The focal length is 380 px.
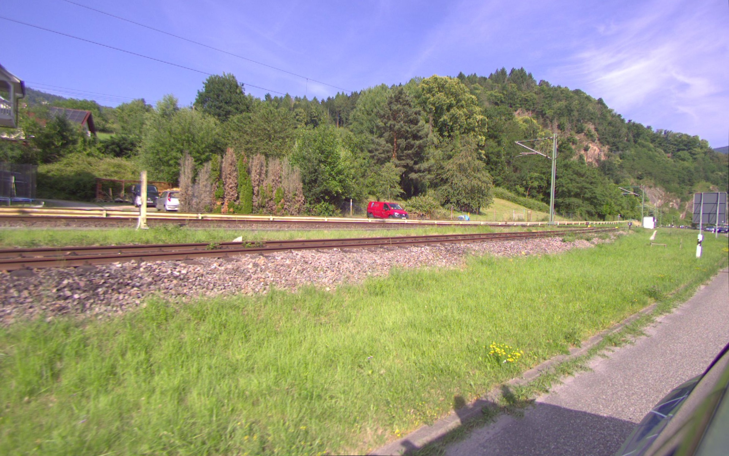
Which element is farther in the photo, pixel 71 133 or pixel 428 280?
pixel 71 133

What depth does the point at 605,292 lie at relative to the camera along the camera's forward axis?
6.75 metres

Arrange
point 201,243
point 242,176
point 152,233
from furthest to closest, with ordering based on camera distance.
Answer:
point 242,176, point 152,233, point 201,243

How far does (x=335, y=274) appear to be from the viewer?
23.0 ft

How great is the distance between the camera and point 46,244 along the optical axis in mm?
7402

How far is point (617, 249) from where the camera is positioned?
16498 millimetres

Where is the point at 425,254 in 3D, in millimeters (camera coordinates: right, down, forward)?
(1634, 733, 9301)

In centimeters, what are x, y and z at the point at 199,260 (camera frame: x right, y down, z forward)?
(-267, 58, 628)

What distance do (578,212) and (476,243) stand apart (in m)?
78.6

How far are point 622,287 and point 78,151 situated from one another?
46.7 metres

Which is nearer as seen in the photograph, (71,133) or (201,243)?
(201,243)

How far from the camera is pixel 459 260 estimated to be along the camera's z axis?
31.6ft

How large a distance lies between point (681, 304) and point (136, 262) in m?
9.73

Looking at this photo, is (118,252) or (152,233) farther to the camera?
(152,233)

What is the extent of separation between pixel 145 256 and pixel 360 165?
3683cm

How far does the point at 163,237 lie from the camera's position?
9308 mm

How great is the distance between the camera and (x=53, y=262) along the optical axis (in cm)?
529

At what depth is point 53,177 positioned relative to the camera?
35135mm

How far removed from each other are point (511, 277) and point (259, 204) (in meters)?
19.4

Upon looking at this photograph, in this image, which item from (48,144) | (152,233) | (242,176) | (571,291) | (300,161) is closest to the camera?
(571,291)

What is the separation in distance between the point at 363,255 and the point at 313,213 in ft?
65.6

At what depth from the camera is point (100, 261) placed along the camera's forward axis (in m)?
5.65

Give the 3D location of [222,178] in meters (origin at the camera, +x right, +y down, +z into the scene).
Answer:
(-8.50, -2.73, 23.43)
